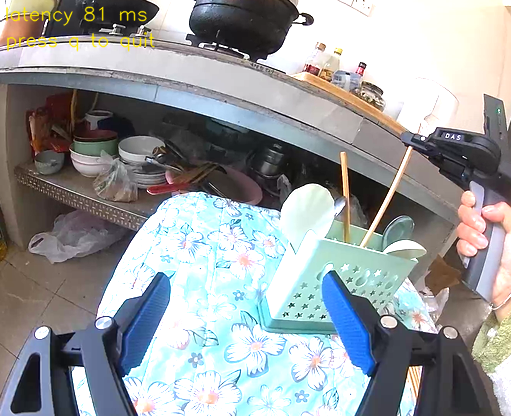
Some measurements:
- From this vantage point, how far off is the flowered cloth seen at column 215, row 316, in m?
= 0.251
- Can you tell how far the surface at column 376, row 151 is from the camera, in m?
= 0.394
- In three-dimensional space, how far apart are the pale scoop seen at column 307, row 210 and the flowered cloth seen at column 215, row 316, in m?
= 0.162
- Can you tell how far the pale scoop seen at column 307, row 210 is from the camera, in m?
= 0.265
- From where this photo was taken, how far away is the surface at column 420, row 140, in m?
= 0.234
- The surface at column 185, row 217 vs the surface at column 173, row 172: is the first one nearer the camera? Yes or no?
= Yes
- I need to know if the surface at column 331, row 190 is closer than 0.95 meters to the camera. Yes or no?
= Yes
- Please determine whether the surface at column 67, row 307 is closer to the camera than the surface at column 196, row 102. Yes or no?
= No
